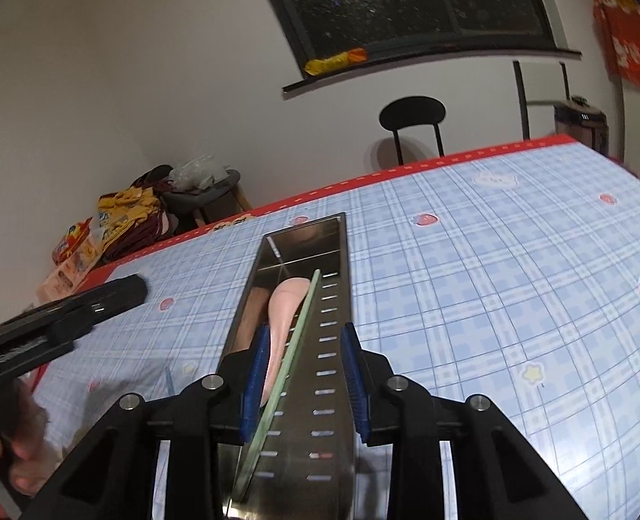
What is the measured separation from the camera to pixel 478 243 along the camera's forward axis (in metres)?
0.244

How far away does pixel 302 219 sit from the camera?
0.406 meters

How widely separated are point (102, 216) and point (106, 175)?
22.9 centimetres

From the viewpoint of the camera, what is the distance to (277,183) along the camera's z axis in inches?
47.86

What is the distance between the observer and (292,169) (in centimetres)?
117.7

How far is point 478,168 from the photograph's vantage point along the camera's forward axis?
356 millimetres

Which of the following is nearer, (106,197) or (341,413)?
(341,413)

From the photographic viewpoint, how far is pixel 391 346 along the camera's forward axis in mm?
195

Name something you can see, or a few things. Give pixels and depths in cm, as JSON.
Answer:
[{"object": "thin green chopstick", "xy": [291, 356], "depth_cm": 21.3}, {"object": "pink spoon", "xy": [284, 315], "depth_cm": 23.9}, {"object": "long steel utensil tray", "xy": [332, 301], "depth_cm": 25.2}]

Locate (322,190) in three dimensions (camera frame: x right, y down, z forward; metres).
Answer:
(0.005, -0.119, 0.469)

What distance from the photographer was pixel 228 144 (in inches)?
43.73

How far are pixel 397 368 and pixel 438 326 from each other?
0.148 feet

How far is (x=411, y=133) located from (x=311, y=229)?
95.8cm

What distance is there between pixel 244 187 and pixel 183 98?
0.518 m

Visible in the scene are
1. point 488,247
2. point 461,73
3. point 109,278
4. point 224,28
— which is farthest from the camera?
point 461,73

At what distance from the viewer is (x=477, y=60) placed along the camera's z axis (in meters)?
0.819

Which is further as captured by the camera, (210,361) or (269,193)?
(269,193)

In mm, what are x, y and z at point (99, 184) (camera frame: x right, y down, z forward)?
(-886, -306, 845)
